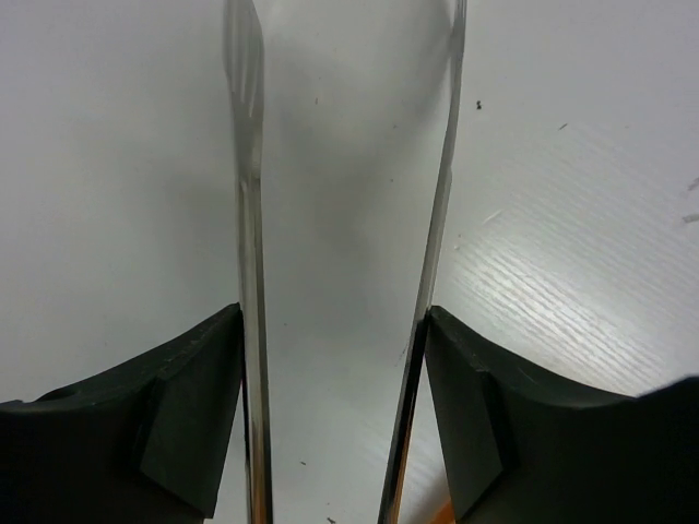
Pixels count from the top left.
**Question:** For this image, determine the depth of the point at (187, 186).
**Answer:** 8.2 inches.

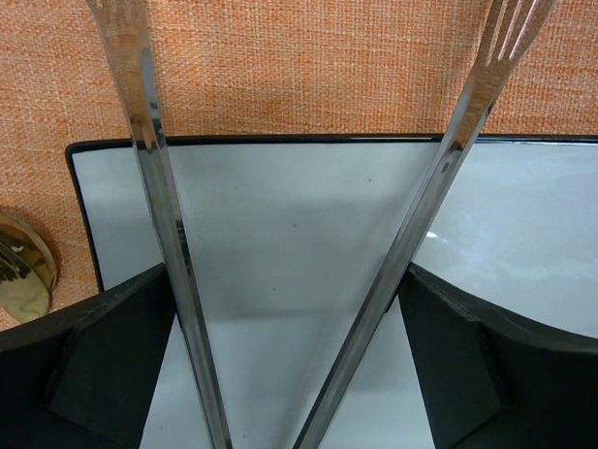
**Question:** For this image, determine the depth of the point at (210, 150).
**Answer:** 5.6 inches.

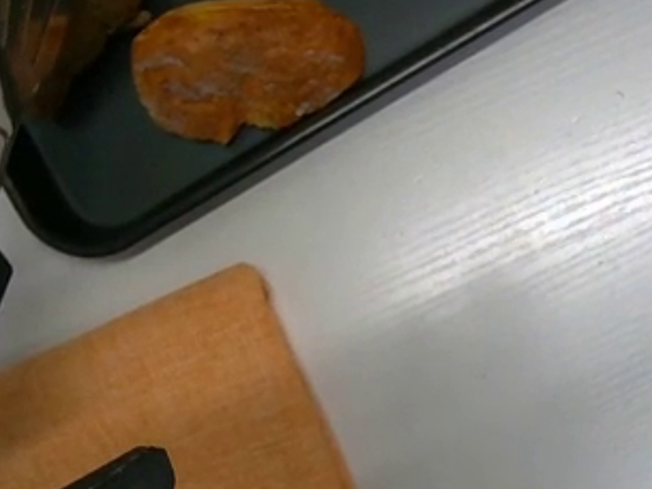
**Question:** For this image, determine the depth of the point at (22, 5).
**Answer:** 13.9 inches.

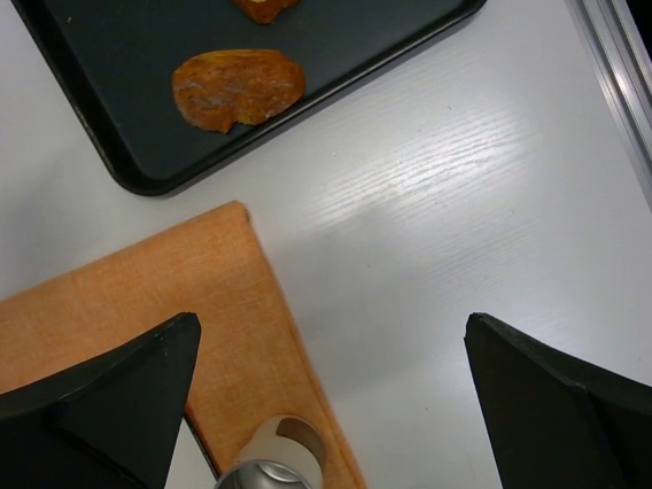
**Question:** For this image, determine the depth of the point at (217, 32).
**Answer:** 14.8 inches.

